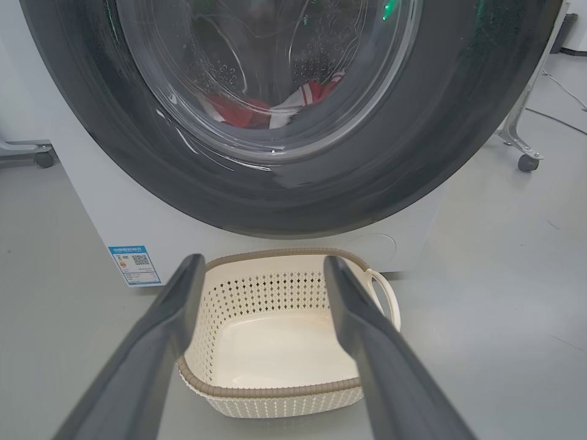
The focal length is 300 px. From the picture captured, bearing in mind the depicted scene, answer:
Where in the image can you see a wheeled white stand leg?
[520,152]

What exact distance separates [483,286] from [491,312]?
66mm

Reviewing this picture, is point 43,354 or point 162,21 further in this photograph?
point 43,354

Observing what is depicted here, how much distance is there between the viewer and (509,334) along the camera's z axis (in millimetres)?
544

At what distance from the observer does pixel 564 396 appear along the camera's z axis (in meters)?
0.457

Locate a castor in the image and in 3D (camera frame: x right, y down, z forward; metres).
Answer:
(43, 160), at (-0.904, -0.218, 1.005)

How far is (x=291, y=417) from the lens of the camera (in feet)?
1.373

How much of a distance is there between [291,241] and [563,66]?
2859 mm

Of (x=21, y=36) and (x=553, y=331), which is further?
(x=553, y=331)

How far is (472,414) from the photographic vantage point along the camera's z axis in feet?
1.420

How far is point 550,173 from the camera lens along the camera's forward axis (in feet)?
3.376

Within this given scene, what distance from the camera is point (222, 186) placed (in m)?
0.384

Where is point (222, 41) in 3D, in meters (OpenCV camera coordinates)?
(-0.092, -0.230, 0.386)

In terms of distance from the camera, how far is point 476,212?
2.759 feet

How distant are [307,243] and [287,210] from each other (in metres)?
0.169

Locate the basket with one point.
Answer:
(276, 388)

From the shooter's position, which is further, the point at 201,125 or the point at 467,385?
the point at 467,385

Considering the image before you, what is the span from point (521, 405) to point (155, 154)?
0.633 meters

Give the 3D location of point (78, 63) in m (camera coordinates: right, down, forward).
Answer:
(-0.236, -0.174, 0.313)

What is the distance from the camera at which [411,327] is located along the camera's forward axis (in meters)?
0.547
